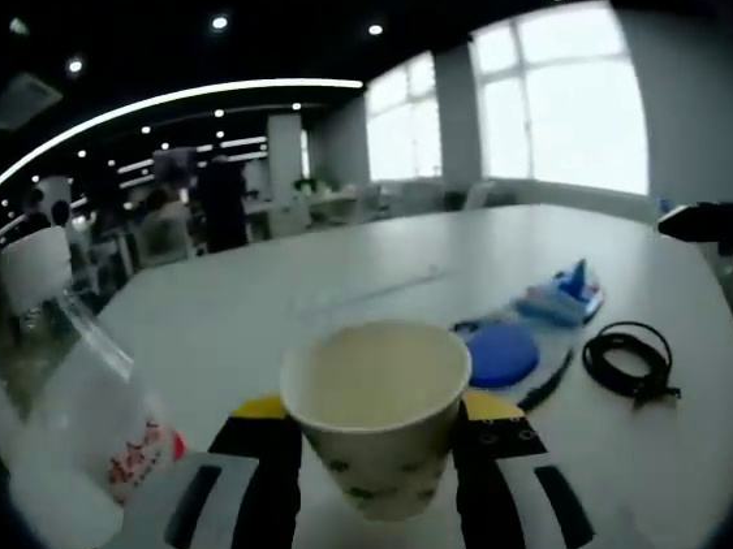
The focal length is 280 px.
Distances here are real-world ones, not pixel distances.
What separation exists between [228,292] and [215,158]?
7.283ft

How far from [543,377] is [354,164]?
203.57 inches

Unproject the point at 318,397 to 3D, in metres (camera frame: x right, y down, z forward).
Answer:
(-0.019, 0.048, 0.100)

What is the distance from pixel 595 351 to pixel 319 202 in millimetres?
3136

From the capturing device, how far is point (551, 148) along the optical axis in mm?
1859

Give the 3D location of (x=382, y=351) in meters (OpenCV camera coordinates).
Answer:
(0.007, 0.035, 0.120)

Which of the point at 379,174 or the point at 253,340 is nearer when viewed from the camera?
the point at 253,340

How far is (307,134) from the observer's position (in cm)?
582.3

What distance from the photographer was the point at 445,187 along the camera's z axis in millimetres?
2613

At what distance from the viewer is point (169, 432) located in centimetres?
7.6

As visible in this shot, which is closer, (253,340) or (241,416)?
(241,416)

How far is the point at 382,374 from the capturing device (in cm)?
11.8

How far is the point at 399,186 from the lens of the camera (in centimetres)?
270.4

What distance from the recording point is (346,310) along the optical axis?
37.3 cm

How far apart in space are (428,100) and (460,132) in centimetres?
71.3

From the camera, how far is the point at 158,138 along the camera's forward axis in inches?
148.60

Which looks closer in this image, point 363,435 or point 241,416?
point 363,435

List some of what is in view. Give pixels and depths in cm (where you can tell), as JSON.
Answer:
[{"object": "red-printed label", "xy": [139, 461]}, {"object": "coiled black cable", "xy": [630, 359]}, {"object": "bench", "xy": [285, 310], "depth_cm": 38.5}, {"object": "pale wrapper", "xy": [553, 303], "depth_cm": 27.2}]
